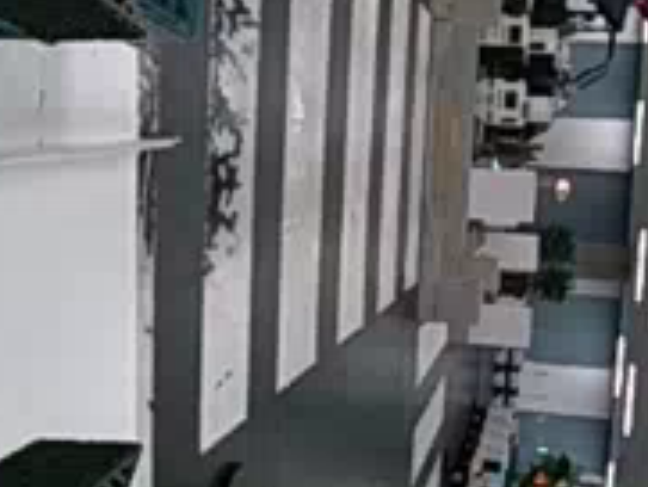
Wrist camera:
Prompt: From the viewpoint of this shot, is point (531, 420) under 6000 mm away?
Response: no

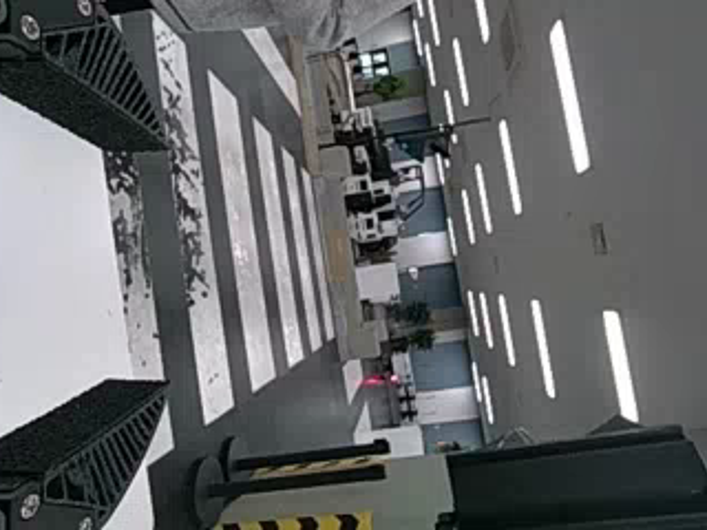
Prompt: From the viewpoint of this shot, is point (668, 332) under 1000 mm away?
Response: no

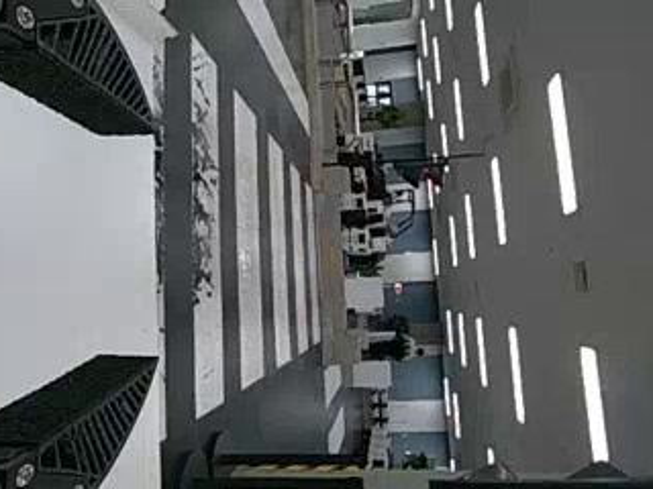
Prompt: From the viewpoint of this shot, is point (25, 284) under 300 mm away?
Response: no

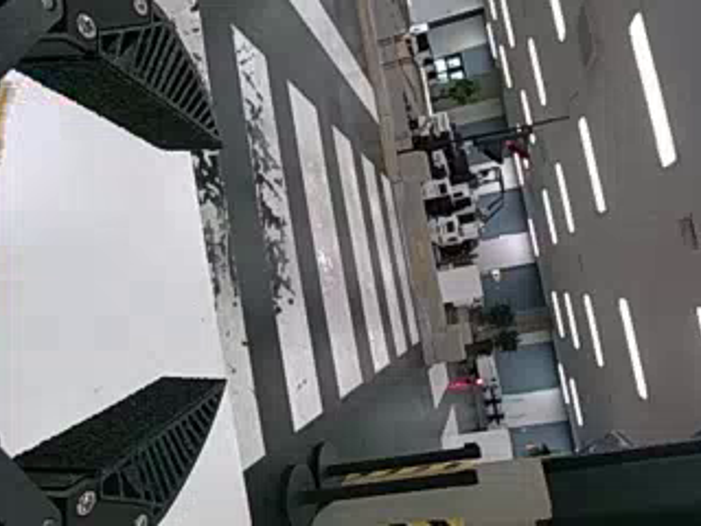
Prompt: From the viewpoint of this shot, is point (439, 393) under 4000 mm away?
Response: no

